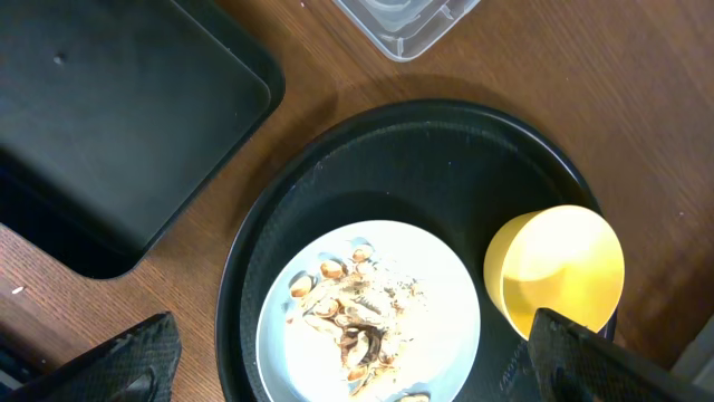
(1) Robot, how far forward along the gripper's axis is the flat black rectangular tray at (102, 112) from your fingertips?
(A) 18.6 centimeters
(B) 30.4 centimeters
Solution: (A)
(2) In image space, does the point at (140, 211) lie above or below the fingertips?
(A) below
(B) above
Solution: (B)
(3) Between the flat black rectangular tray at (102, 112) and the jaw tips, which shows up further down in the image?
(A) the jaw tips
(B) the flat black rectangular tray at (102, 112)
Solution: (A)
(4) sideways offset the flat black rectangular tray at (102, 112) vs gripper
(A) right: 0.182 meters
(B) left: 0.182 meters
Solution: (B)
